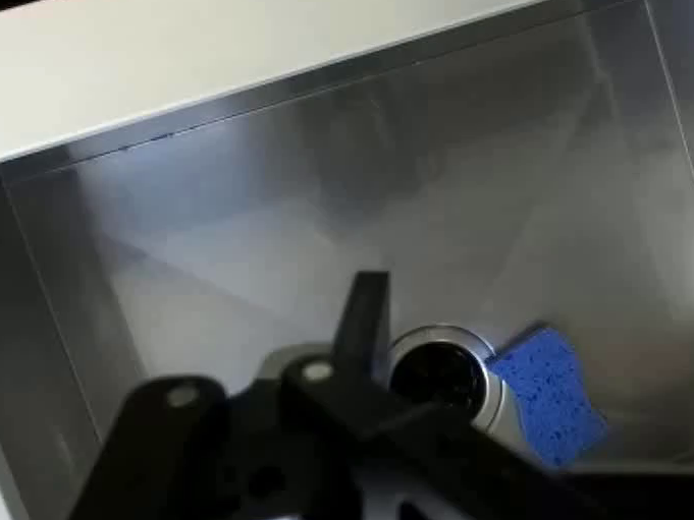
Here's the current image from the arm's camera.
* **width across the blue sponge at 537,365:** 6.3 centimetres
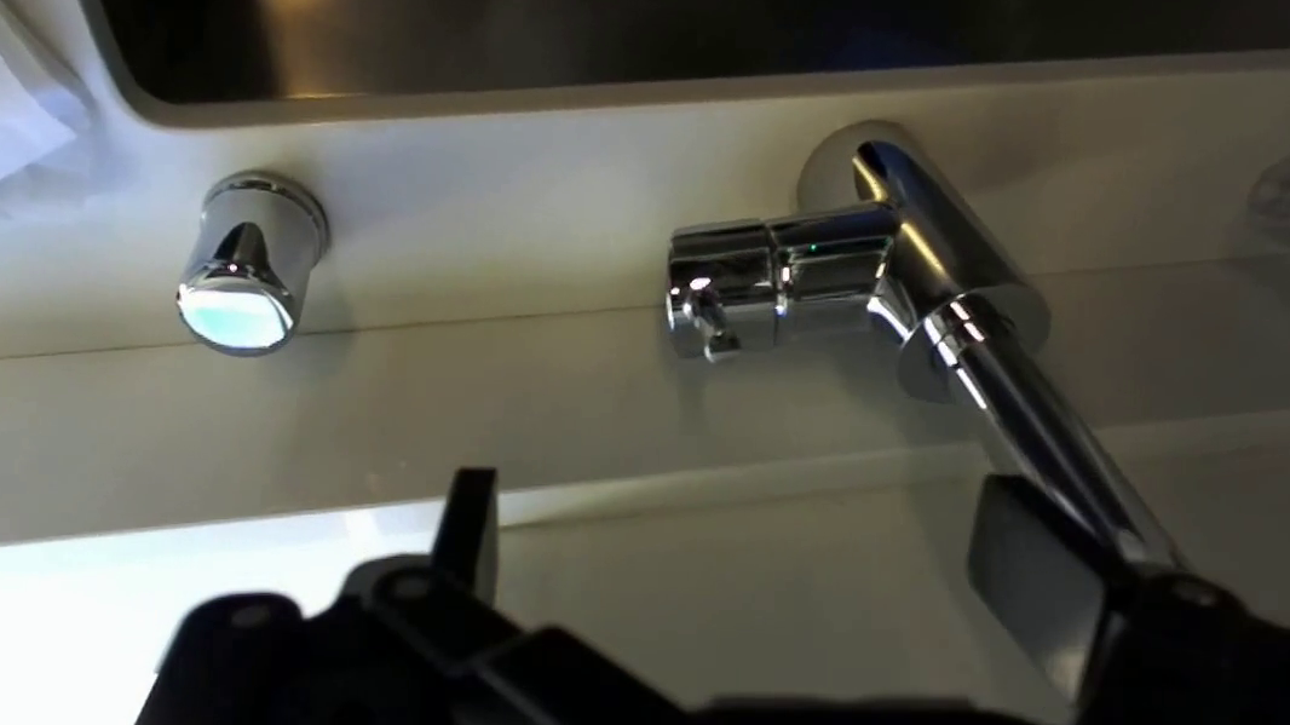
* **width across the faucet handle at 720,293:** 3.8 centimetres
